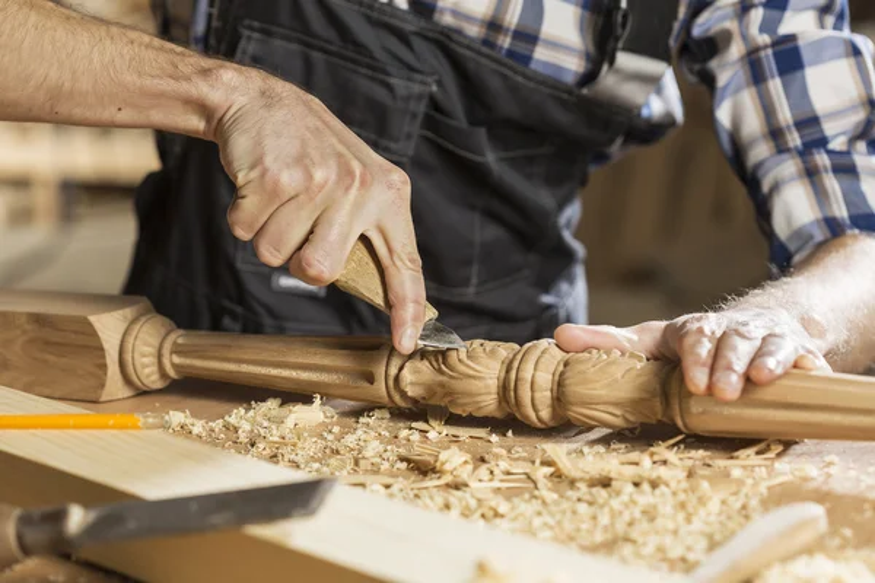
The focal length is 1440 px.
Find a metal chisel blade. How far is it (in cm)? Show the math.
Pixel: (166, 515)
Edges: (21, 535), (327, 491)
Span in the image = sqrt((327 - 21)^2 + (535 - 491)^2) = 309 px
True span: about 13.5 cm
Depth = focal length * true span / span in the image = 1440 * 13.5 / 309 = 62.9 cm
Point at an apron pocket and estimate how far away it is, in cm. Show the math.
Pixel: (344, 85)
Edges: (241, 29), (419, 124)
Span in the image = sqrt((419 - 241)^2 + (124 - 29)^2) = 202 px
True span: about 14.0 cm
Depth = focal length * true span / span in the image = 1440 * 14.0 / 202 = 99.8 cm
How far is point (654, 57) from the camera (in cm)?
101.5
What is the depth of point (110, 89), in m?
0.831
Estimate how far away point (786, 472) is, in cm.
73.5
